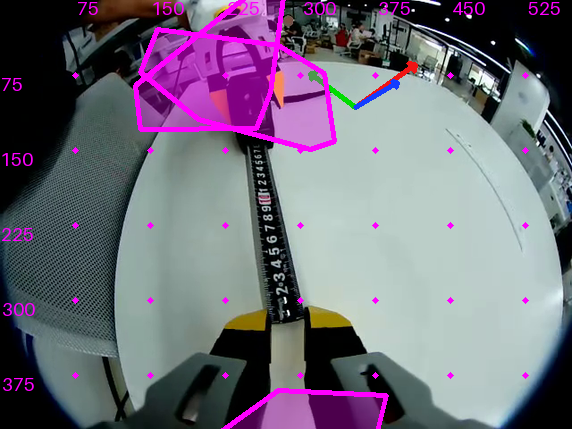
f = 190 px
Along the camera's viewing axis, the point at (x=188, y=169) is 20 cm out.
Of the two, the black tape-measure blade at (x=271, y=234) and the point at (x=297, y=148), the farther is the point at (x=297, y=148).
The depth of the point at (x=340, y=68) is 42 cm.
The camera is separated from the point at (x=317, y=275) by 14 cm.
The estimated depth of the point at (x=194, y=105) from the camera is 31 cm.
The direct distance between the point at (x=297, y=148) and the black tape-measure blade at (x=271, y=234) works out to 12 cm.
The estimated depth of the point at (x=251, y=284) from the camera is 14 cm.
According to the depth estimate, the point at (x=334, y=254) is 15 cm from the camera.
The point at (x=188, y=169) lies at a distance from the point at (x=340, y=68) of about 54 cm.
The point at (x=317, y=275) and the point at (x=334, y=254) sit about 2 cm from each other.
